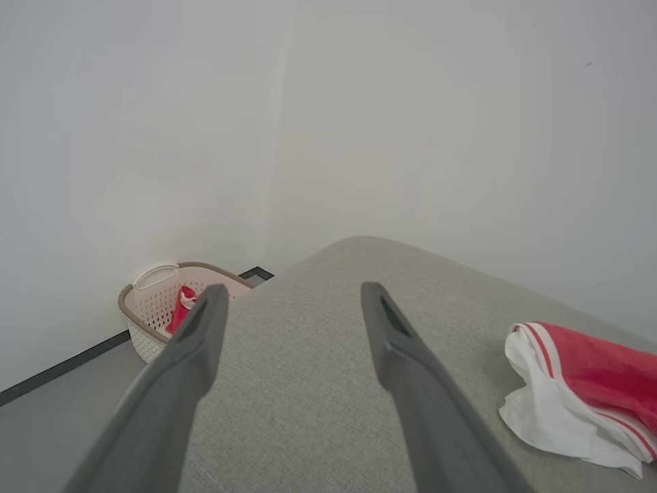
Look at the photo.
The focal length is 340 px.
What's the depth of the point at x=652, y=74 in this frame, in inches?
Roughly 19.4 in.

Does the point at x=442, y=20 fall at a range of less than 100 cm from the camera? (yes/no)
Yes.

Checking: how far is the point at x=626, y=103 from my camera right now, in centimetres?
It's about 51.9 cm away.

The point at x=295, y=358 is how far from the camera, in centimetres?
It's roughly 31.2 cm from the lens.

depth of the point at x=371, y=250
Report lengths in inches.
Estimated at 20.6 in.

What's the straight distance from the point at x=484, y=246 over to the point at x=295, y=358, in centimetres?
52.1 cm

